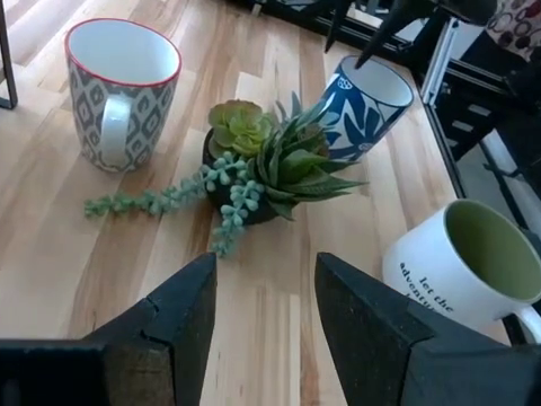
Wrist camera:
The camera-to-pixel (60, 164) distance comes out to 12.0 in.
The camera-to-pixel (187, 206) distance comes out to 12.9 in.
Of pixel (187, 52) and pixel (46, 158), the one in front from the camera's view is pixel (46, 158).
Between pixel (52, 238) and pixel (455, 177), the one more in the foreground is pixel (52, 238).
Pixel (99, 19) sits 10.8 in from the camera.
